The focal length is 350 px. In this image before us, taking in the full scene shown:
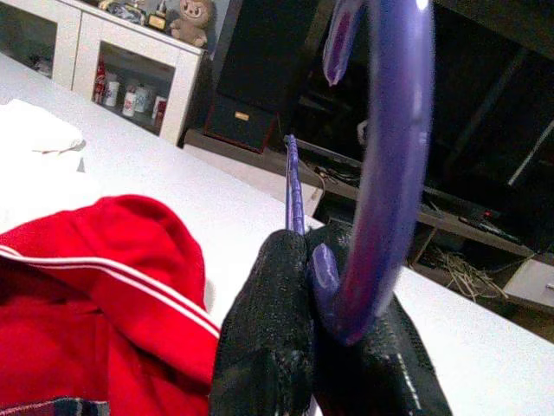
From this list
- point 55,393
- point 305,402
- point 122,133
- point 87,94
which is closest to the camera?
point 305,402

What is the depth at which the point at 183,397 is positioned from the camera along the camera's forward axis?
0.209m

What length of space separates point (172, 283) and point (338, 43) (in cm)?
21.9

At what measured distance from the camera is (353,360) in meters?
0.059

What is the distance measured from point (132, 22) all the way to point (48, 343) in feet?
4.098

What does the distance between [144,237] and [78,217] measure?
4.6cm

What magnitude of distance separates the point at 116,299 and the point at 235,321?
177mm

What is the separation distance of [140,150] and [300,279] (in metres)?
0.626

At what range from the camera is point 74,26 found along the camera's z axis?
3.632 feet

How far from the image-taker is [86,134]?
1.972ft

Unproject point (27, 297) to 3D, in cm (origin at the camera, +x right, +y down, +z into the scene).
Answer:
(-16.6, 6.4, 23.2)

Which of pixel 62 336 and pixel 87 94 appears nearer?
pixel 62 336

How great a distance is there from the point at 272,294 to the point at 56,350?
210 millimetres

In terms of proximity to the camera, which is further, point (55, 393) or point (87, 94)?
point (87, 94)

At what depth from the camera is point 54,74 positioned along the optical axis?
1163mm

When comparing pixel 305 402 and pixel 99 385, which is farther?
pixel 99 385

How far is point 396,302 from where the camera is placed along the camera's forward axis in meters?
0.065

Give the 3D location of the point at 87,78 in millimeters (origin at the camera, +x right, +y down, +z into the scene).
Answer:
(-636, -418, 1171)

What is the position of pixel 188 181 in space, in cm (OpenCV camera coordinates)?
(-14.7, -3.5, 58.1)

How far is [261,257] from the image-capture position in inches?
2.96

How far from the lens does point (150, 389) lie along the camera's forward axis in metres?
0.201

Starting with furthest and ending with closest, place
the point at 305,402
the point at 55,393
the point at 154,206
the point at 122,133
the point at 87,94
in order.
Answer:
the point at 87,94 → the point at 122,133 → the point at 154,206 → the point at 55,393 → the point at 305,402

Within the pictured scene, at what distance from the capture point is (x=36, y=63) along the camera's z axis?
122.5 centimetres
